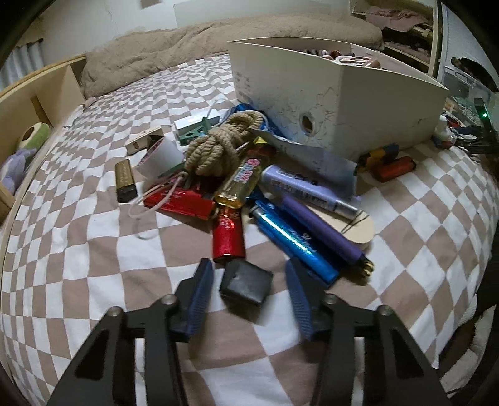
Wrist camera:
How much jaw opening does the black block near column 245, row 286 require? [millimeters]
around 28 mm

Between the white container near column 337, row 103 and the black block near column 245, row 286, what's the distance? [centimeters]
around 13.6 cm

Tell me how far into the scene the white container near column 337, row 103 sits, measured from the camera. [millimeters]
around 110 mm

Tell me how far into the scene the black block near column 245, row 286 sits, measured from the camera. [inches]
around 3.8 in

